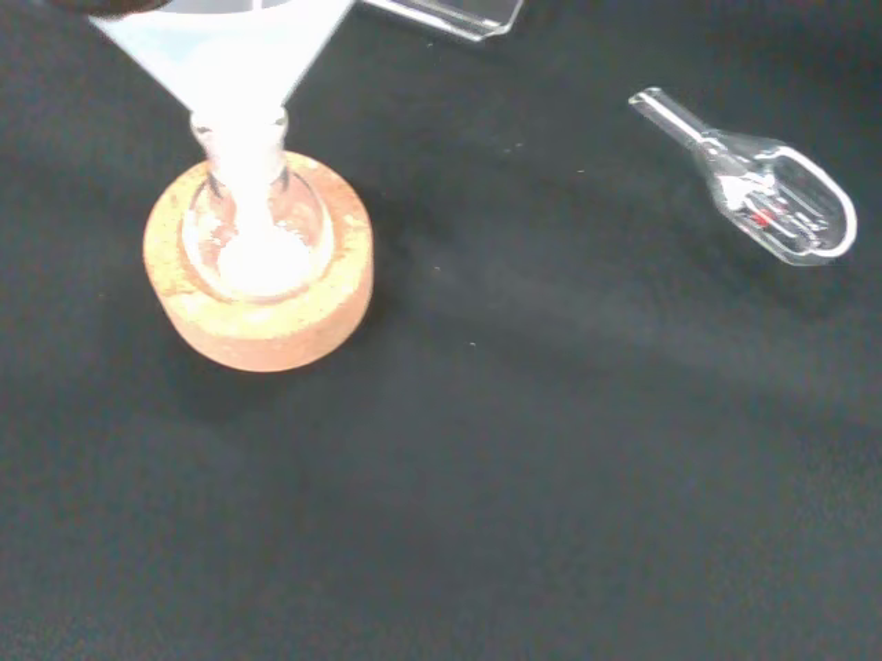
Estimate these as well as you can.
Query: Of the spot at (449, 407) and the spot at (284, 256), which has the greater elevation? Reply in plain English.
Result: The one that's higher is the spot at (284, 256).
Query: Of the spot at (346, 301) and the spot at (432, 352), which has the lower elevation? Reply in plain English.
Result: Of the spot at (346, 301) and the spot at (432, 352), the spot at (432, 352) is lower.
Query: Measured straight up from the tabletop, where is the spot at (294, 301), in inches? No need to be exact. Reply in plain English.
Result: The spot at (294, 301) is 1 inch above the tabletop.
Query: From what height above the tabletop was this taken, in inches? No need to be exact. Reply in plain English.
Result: The camera is 12 inches above the tabletop.
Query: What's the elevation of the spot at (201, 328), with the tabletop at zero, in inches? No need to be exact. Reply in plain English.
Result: The spot at (201, 328) is 1 inch above the tabletop.
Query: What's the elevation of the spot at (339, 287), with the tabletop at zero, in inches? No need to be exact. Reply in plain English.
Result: The spot at (339, 287) is 1 inch above the tabletop.
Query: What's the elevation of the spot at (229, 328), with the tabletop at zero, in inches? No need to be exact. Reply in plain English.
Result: The spot at (229, 328) is 1 inch above the tabletop.
